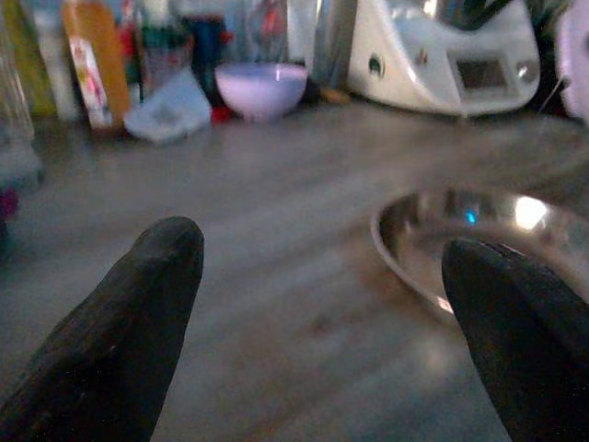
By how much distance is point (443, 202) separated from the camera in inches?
11.03

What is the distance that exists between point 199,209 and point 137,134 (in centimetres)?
20.3

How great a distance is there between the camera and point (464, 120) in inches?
23.13

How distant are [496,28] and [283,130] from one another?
412 millimetres

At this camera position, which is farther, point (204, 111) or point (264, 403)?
point (204, 111)

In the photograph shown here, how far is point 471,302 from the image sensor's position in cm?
8.8

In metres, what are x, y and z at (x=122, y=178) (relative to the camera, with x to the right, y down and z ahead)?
(-0.173, -0.042, 0.369)

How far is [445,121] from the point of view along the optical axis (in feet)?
1.91

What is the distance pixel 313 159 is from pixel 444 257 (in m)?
0.33

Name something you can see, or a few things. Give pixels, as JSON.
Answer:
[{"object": "metal plate", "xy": [479, 235]}]

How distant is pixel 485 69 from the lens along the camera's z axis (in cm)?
58.4

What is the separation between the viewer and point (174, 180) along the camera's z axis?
0.37 m

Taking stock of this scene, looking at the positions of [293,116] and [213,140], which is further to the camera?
[293,116]

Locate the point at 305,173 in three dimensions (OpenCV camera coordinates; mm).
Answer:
(8, -49, 388)

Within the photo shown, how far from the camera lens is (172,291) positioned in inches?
3.06

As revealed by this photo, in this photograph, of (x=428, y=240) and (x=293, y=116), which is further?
(x=293, y=116)

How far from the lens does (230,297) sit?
22.2 centimetres

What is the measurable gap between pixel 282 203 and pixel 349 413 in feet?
0.65
